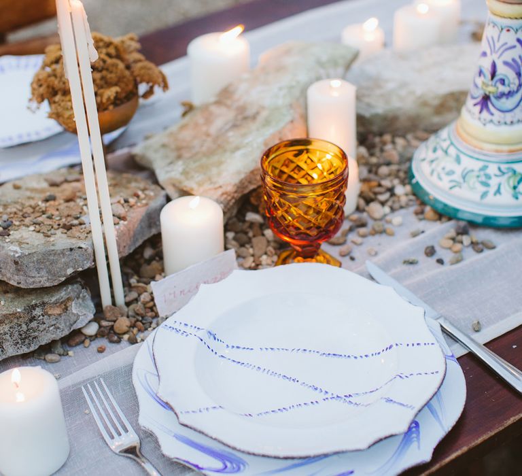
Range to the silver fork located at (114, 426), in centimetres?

Its depth is about 95.4 cm.

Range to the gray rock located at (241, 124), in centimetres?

Its depth is about 123.0 cm.

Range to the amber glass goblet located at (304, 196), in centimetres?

Its depth is about 103.6 cm.

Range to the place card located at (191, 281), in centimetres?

Its depth is about 108.0 cm.

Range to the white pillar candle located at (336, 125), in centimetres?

Its depth is about 120.4 cm.

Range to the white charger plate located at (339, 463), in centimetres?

Its depth is about 88.8 cm.

